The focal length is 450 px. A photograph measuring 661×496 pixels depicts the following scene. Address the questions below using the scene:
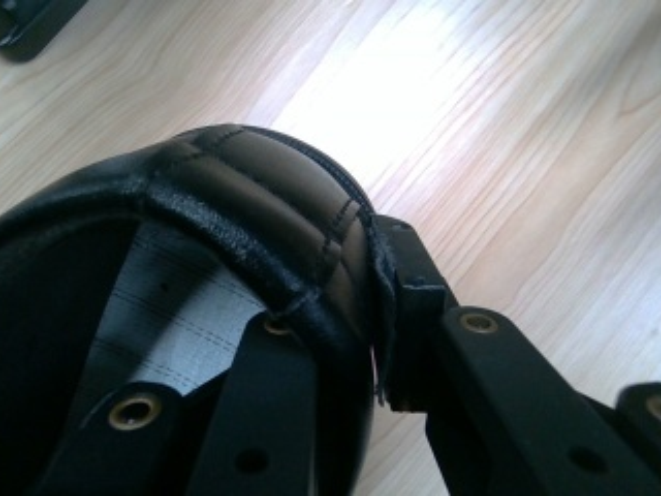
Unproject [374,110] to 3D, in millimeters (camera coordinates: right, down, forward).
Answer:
(20, -61, 201)

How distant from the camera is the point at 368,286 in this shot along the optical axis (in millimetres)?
88

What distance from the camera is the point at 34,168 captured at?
0.19 meters

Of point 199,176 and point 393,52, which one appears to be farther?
point 393,52

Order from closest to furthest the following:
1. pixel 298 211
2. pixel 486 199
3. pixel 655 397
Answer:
1. pixel 655 397
2. pixel 298 211
3. pixel 486 199

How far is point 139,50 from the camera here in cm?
20.4

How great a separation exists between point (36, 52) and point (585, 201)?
25.7 cm

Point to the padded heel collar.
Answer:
[253,176]

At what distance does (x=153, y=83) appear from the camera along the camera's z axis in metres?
0.20

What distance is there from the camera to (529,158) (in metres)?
0.20

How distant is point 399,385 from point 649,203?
17.4cm

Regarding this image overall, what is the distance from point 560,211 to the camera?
195 mm

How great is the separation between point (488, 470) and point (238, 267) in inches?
1.81

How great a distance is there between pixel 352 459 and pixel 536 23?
210 mm

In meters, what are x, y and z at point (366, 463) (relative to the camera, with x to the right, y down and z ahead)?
(0.014, 0.085, 0.177)

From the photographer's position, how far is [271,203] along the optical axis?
7.9cm

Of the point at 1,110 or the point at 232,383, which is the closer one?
the point at 232,383

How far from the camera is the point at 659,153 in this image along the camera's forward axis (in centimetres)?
20.0
